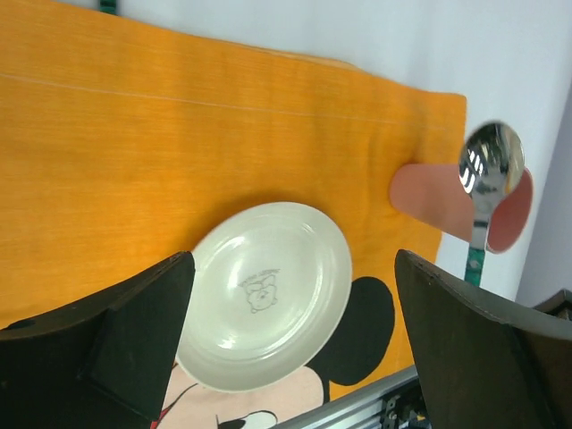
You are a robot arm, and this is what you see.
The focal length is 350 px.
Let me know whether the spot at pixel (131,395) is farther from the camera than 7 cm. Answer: yes
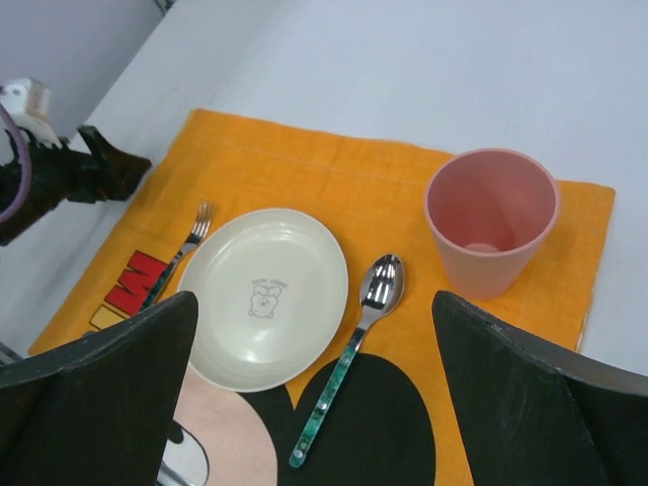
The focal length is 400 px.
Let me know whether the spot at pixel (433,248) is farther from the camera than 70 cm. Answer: no
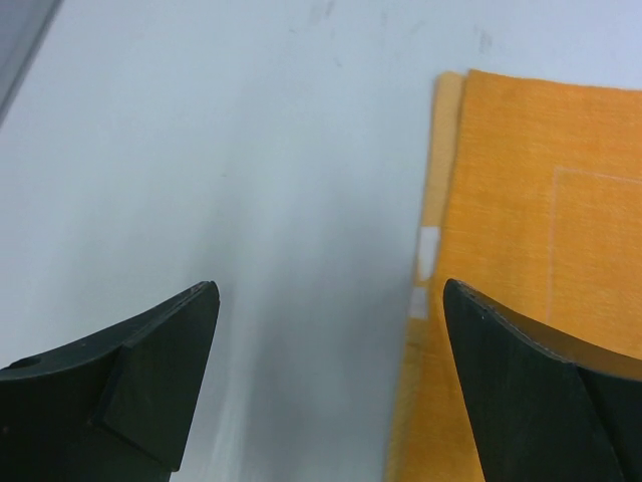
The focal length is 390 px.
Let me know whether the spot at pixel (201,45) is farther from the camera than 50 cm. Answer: no
